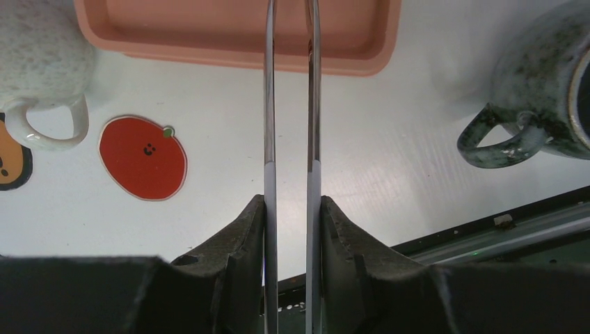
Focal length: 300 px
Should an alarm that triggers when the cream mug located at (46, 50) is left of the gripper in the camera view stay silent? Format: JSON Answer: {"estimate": "no"}
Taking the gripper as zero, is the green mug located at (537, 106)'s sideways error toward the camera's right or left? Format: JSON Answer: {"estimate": "right"}
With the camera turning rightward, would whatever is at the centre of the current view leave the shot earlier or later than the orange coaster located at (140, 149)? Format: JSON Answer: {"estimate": "later"}
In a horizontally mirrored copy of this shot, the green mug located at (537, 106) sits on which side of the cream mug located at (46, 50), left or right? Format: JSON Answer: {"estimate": "left"}
